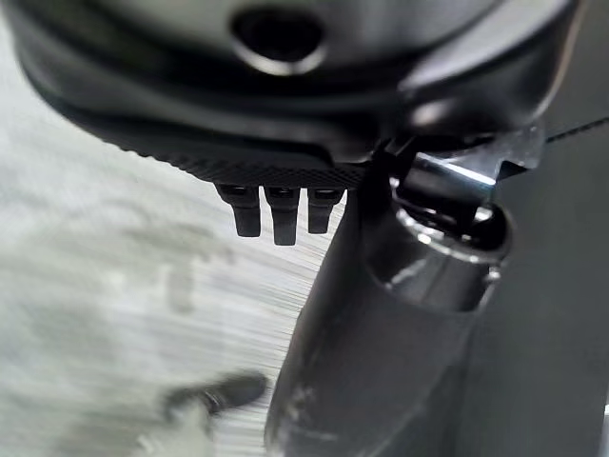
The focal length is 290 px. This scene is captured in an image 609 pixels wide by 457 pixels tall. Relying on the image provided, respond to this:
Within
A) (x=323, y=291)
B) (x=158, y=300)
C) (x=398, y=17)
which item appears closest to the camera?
(x=398, y=17)

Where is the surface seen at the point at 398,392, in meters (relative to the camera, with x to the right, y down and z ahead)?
(0.022, 0.043, 0.081)

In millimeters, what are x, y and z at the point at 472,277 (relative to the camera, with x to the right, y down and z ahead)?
(32, 8, 61)

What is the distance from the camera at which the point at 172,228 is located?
545 mm

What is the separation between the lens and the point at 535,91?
51 millimetres

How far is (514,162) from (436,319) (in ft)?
0.14

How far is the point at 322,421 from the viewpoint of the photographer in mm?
95

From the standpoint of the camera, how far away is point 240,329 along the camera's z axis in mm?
588

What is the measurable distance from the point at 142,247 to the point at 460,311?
1.896ft

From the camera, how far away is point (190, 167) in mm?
69

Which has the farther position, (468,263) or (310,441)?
(310,441)

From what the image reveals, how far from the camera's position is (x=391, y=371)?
0.08m

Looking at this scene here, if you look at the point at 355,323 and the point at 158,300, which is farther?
the point at 158,300

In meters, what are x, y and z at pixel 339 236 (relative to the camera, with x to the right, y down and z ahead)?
(0.006, -0.001, 0.082)

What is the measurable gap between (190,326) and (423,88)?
0.60m

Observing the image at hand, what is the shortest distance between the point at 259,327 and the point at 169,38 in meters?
0.61

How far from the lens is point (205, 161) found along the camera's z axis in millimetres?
64

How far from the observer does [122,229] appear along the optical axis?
1.683 ft

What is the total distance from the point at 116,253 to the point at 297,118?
22.77 inches

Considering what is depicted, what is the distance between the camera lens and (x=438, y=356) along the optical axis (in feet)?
0.24

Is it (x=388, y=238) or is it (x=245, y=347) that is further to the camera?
(x=245, y=347)

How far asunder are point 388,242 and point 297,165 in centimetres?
2.7

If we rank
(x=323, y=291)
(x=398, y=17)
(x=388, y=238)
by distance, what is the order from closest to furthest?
(x=398, y=17) < (x=388, y=238) < (x=323, y=291)
